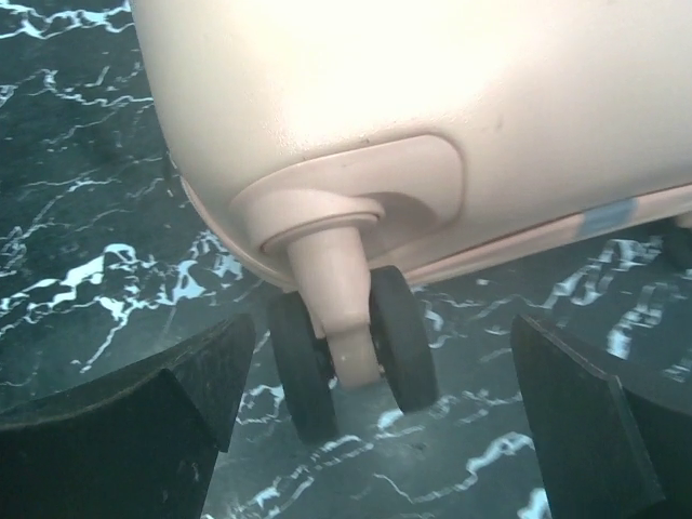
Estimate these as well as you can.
**What is the depth value of the spot at pixel (572, 350) (inches)?**
4.0 in

**Please tell me the depth of the spot at pixel (572, 233) as seen from the camera. Use inches.**
9.1 in

**Find the depth of the spot at pixel (644, 456). Use inches.**
2.7 in

**If I'm looking through this camera, how far away is the spot at pixel (686, 309) (inches)?**
14.2 in

